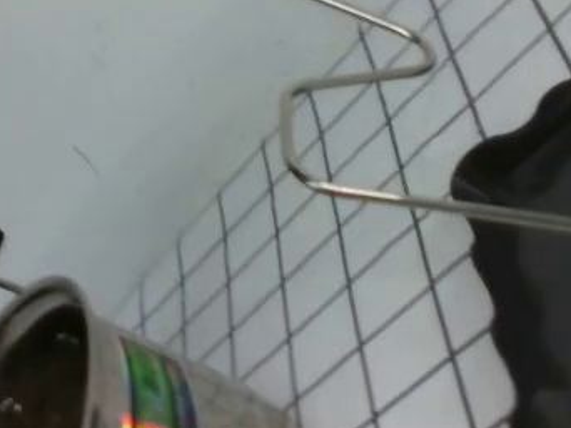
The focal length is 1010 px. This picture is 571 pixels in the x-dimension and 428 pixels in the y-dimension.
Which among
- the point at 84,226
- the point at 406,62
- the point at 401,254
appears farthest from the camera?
the point at 84,226

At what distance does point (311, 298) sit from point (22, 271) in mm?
241

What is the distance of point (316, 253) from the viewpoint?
0.536 m

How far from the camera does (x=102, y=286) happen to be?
0.695 metres

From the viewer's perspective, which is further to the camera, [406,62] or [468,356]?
[406,62]

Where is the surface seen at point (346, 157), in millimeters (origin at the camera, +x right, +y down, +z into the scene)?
(33, -30, 552)

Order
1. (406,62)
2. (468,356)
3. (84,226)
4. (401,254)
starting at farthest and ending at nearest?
1. (84,226)
2. (406,62)
3. (401,254)
4. (468,356)

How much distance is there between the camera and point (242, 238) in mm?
605

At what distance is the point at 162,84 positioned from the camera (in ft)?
1.956

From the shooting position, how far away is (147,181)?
2.103 ft

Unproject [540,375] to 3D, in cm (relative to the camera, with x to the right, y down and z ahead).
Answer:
(8.9, 5.7, 37.2)

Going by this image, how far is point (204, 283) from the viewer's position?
62.2 centimetres

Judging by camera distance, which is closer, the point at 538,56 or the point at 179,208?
the point at 538,56

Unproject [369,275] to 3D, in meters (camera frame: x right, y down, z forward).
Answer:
(0.040, 0.029, 0.489)

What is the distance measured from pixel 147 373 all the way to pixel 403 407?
108mm

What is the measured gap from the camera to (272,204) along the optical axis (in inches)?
23.44

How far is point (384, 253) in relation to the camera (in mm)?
487

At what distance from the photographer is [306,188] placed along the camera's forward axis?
57.1cm

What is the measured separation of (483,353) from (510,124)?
4.24 inches

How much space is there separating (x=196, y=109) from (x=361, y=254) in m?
0.167

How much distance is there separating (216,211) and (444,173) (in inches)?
8.24

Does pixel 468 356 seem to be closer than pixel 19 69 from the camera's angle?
Yes

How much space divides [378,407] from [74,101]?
267mm
